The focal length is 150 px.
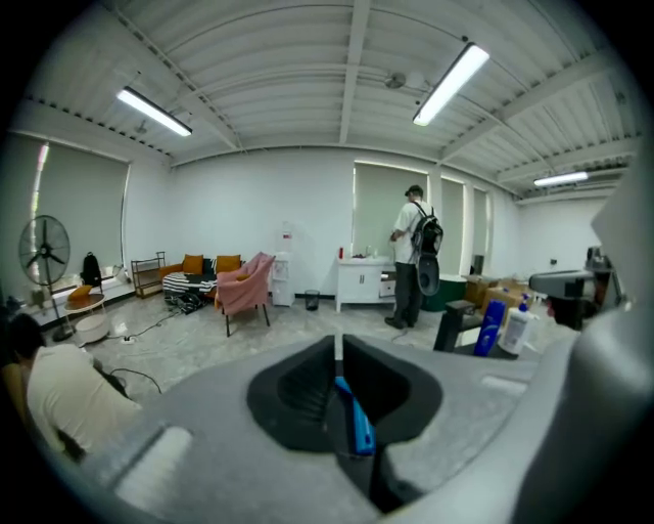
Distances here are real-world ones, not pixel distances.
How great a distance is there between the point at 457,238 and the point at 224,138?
178.52 inches

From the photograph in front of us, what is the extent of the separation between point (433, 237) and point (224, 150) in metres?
3.47

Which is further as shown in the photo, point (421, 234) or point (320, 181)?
point (320, 181)

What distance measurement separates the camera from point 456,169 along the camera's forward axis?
2.39 metres

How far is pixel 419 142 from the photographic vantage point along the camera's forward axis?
2.02 m

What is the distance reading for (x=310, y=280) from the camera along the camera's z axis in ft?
8.31

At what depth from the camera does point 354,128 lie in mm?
1899

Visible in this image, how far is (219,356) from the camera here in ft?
3.47

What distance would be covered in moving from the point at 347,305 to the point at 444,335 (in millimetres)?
2112

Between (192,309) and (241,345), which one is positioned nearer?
(241,345)

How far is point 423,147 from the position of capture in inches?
83.46

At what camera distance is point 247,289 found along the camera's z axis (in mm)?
1512

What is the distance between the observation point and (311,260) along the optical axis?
2.50m

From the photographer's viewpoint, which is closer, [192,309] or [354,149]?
[192,309]

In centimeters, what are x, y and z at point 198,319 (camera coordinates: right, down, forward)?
(-169.4, 75.3, 150.7)

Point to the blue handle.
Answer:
[359, 421]

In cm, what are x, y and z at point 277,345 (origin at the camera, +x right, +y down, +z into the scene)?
(-55.6, 84.8, 137.0)

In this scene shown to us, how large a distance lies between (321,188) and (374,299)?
192.6 cm
